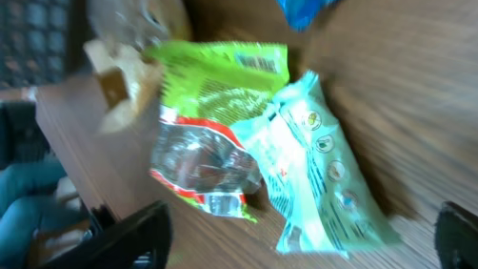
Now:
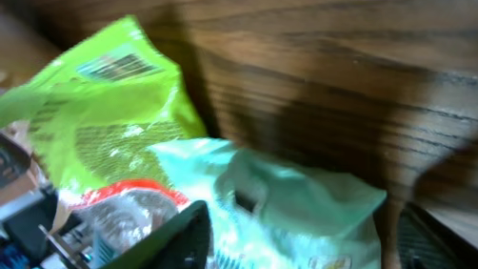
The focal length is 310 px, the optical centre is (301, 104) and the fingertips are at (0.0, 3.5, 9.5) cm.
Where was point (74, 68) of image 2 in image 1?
[233, 51]
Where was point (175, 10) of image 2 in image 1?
[300, 53]
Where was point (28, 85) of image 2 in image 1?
[194, 45]
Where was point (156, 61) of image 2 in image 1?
[282, 70]
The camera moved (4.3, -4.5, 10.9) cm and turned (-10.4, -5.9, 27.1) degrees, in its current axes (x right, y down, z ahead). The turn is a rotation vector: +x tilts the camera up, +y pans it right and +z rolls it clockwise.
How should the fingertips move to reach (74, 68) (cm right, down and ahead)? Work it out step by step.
In image 1: (233, 51)
Lens distortion: small
Without the rotation = (233, 51) rotated by (10.4, 5.9, -27.1) degrees = (233, 25)
Shift in x = 233 − 74 = 159 px
Pixels from centre = 233 − 301 = -68 px
Depth = (focal length × move right − pixels from centre × move ahead) ÷ shift = (310 × 4.3 − (-68) × 10.9) ÷ 159 = (1333 − (-741.2)) ÷ 159 = 2074.2 ÷ 159 = 13.0 cm
Right of the camera = (x − centre x) × depth ÷ focal length = (74 − 301) × 13.0 ÷ 310 = -9.5 cm
Down from the camera = (y − centre y) × depth ÷ focal length = (68 − 104) × 13.0 ÷ 310 = -1.5 cm
Offset = (right, down, depth) − fingertips = (-9.5, -1.5, 13.0) − (0.0, 3.5, 9.5) = (-9.5, -5.0, 3.5) cm
Would the fingertips close on that exact spot? no
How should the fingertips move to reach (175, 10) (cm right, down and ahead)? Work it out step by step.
In image 1: (300, 53)
Lens distortion: small
Without the rotation = (300, 53) rotated by (10.4, 5.9, -27.1) degrees = (294, -6)
Shift in x = 294 − 175 = 119 px
Pixels from centre = 294 − 301 = -7 px
Depth = (focal length × move right − pixels from centre × move ahead) ÷ shift = (310 × 4.3 − (-7) × 10.9) ÷ 119 = (1333 − (-76.3)) ÷ 119 = 1409.3 ÷ 119 = 11.8 cm
Right of the camera = (x − centre x) × depth ÷ focal length = (175 − 301) × 11.8 ÷ 310 = -4.8 cm
Down from the camera = (y − centre y) × depth ÷ focal length = (10 − 104) × 11.8 ÷ 310 = -3.6 cm
Offset = (right, down, depth) − fingertips = (-4.8, -3.6, 11.8) − (0.0, 3.5, 9.5) = (-4.8, -7.1, 2.3) cm
Would the fingertips close on that exact spot? no
